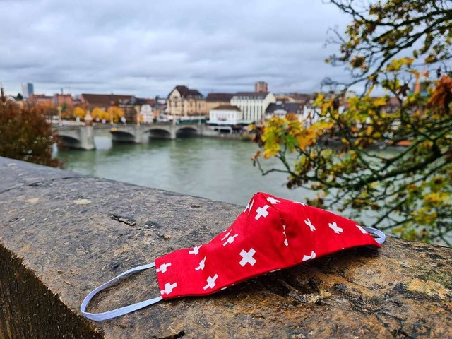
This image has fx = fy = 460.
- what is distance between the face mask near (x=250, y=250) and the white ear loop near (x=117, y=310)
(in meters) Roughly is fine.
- ~0.11 meters.
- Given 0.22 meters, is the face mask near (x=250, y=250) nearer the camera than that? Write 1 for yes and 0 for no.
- 0
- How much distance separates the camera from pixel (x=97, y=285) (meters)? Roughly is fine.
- ~0.36 meters.
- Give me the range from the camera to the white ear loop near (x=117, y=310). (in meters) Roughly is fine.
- ~0.36 meters.
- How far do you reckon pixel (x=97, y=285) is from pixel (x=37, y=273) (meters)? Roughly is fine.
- ~0.05 meters.
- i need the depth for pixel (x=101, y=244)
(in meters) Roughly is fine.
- ~0.37 meters.
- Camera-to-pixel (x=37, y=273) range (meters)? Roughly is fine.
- ~0.36 meters.
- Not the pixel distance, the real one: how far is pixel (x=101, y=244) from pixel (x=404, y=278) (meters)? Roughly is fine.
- ~0.24 meters.
